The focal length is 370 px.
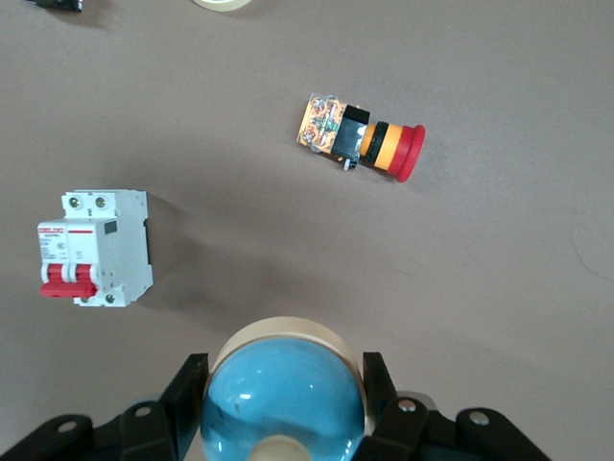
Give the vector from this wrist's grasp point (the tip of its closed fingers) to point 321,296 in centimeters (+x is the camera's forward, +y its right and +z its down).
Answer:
(11.6, 2.0, -1.1)

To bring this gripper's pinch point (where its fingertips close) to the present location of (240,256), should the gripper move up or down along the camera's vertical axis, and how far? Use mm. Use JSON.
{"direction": "up", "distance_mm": 41}

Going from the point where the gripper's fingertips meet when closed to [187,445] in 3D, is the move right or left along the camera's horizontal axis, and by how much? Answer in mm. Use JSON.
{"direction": "left", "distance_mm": 32}

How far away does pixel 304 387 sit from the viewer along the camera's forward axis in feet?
0.406

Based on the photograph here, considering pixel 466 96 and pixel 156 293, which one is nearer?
pixel 466 96

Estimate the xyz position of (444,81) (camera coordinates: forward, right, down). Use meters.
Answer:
(0.249, 0.091, -0.102)

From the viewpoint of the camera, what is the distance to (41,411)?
1.028 feet

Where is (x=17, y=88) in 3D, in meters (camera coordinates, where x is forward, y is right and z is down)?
(0.268, -0.212, -0.104)

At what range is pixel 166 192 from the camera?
0.274m

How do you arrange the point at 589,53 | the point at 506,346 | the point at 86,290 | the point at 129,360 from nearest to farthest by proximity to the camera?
the point at 86,290, the point at 589,53, the point at 506,346, the point at 129,360

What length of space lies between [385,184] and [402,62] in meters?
0.082

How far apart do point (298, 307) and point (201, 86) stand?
0.573 ft

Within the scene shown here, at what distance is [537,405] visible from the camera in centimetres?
28.5

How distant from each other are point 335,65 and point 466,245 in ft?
0.513

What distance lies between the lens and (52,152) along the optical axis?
27.4cm

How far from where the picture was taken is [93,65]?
0.261 m

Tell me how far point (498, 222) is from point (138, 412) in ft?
0.814

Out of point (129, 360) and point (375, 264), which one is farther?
point (129, 360)

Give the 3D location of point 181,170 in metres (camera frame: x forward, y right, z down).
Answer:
(0.271, -0.093, -0.045)

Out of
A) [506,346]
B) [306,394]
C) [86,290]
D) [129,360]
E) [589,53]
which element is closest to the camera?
[306,394]

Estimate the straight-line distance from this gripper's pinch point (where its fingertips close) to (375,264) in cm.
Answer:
13.0

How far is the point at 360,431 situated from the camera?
13.2cm

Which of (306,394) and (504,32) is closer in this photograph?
(306,394)

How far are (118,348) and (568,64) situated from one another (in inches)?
15.30

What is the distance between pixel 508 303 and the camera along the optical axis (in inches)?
10.73

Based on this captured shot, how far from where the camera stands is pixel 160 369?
0.300 meters

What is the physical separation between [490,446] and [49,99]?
0.329m
